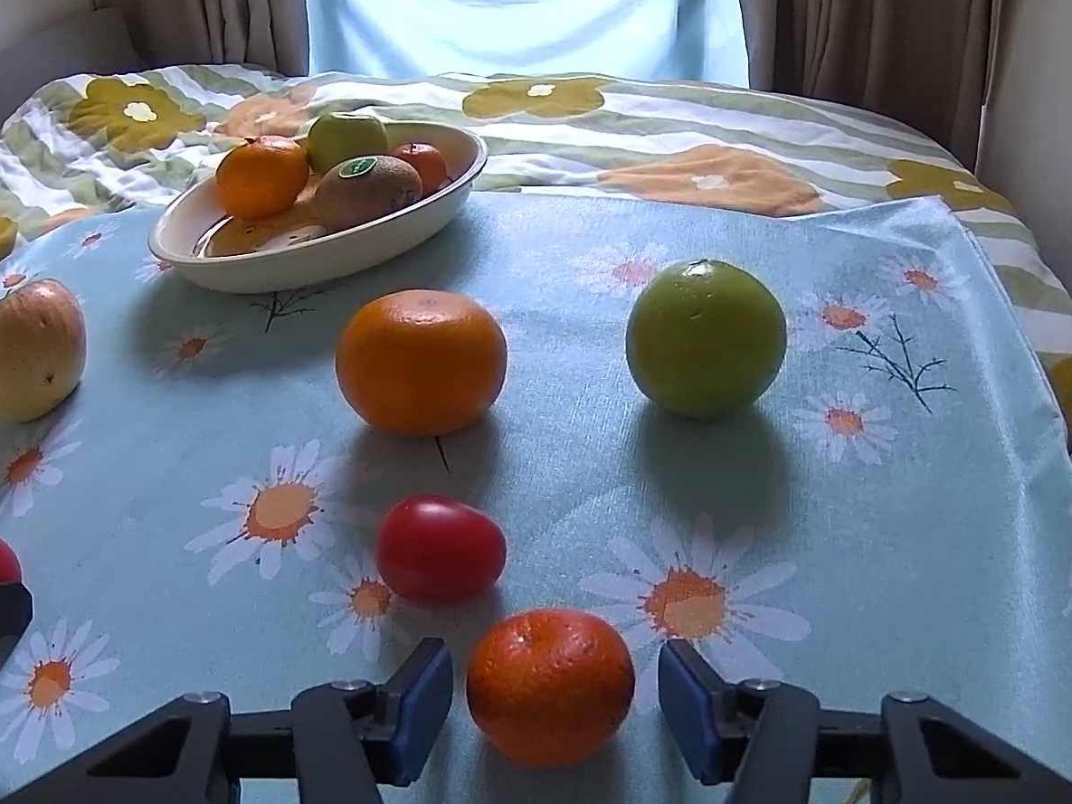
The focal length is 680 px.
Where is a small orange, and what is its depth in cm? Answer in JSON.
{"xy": [551, 687], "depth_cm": 12.1}
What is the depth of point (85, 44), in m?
1.123
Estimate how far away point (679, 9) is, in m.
1.269
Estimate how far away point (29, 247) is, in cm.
41.2
